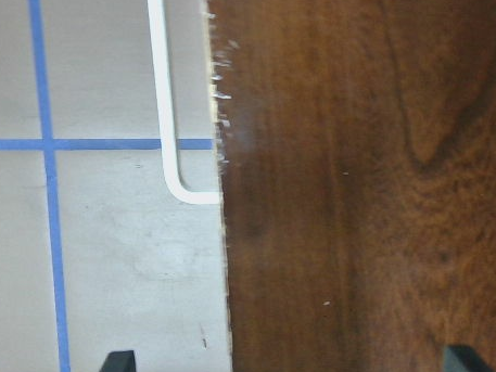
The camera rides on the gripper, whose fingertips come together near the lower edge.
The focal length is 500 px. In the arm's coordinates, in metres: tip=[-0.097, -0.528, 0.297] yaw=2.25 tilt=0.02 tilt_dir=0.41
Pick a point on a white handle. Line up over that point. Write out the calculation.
White handle: at (170, 168)
Going straight down, the gripper lands at: (274, 268)
Offset right in the picture ≈ -0.059 m
Offset up in the picture ≈ 0.045 m
Picture right, in the arm's axes = (cos(yaw), sin(yaw)) = (cos(2.25), sin(2.25)) = (-0.628, 0.778)
Picture up, in the arm's axes = (-sin(yaw), cos(yaw)) = (-0.778, -0.628)
Move = offset right * picture right + offset up * picture up = -0.059 * (-0.628, 0.778) + 0.045 * (-0.778, -0.628) = (0.002, -0.074) m
Target = tip + move = (-0.097, -0.528) + (0.002, -0.074) = (-0.095, -0.602) m
Length of the move = sqrt(0.002^2 + (-0.074)^2) = 0.074 m
Lined up already (within 0.02 m)? 0.074 >= 0.02, so no
